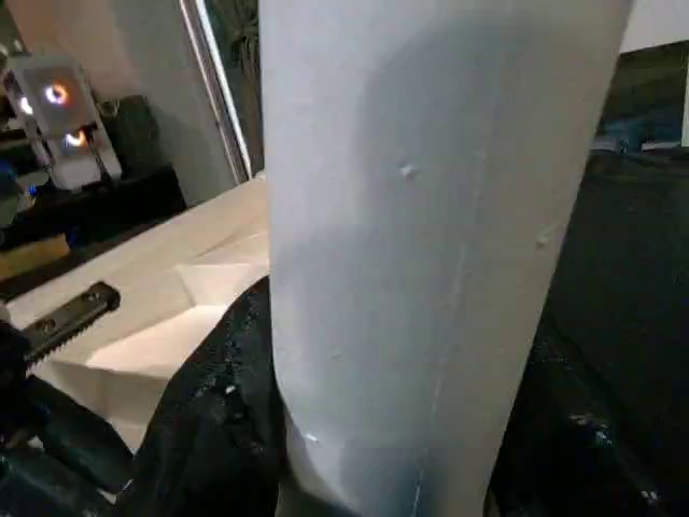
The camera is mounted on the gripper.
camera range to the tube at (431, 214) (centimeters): 5.0
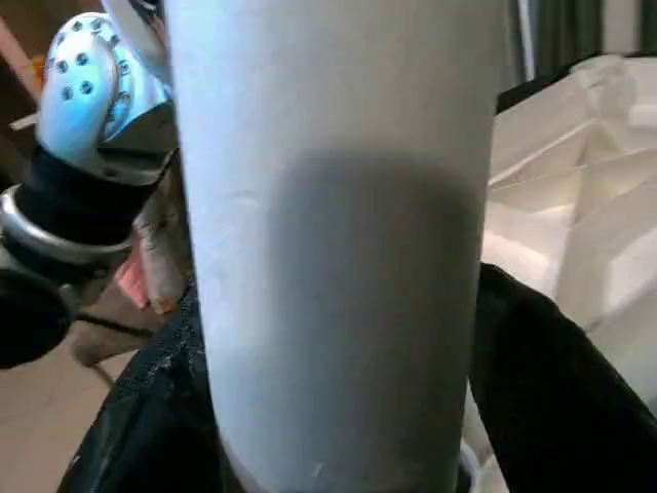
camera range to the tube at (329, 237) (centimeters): 5.3
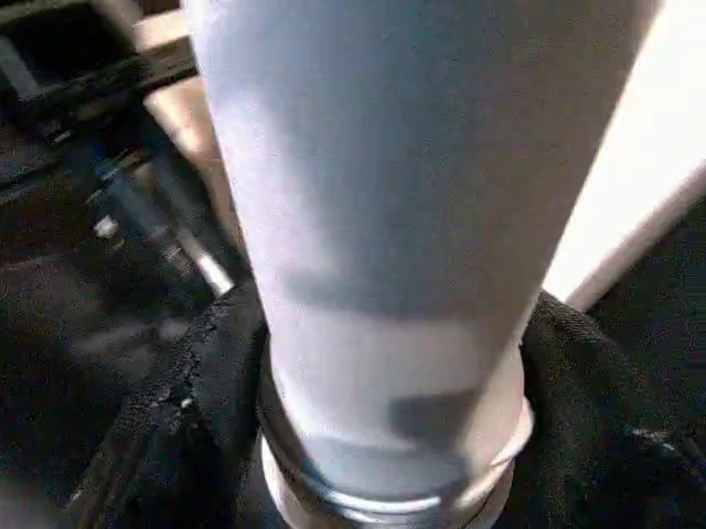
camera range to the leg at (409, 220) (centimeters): 4.7
